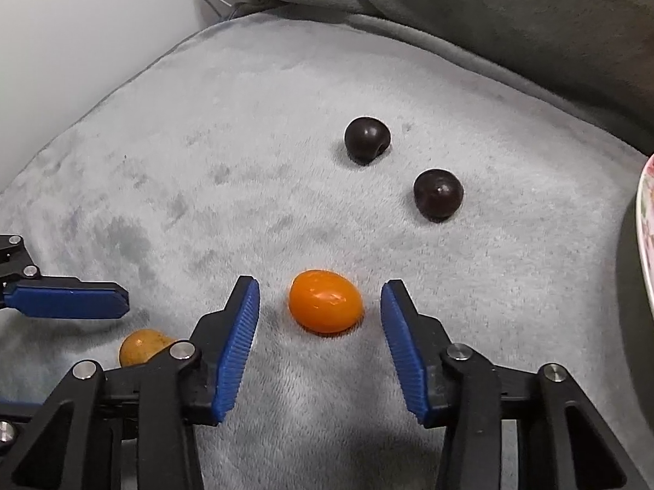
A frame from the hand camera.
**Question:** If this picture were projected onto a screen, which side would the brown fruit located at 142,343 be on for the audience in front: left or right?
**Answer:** Left

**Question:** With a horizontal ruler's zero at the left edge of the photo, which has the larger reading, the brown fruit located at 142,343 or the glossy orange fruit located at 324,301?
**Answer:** The glossy orange fruit

